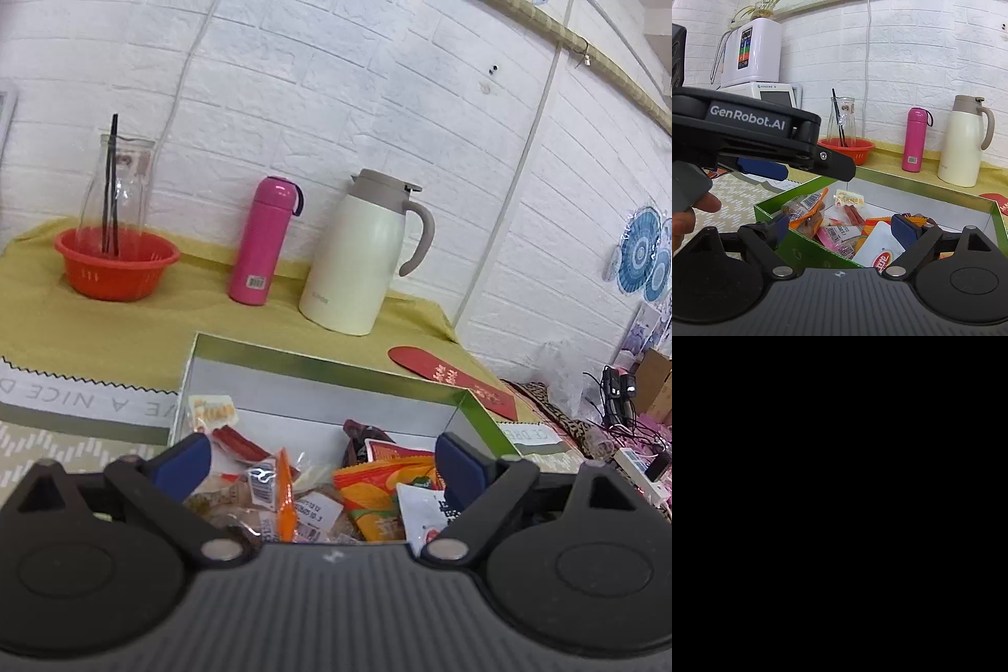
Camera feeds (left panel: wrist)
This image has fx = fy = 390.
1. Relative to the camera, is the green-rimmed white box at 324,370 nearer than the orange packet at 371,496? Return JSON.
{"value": false}
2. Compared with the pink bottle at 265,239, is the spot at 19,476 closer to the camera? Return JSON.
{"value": true}
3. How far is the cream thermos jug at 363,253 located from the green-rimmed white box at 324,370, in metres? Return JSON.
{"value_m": 0.287}
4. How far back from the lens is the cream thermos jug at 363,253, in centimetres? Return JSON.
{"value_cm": 57.6}
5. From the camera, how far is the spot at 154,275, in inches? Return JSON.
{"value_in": 18.3}
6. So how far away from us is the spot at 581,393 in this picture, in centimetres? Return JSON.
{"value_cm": 84.1}
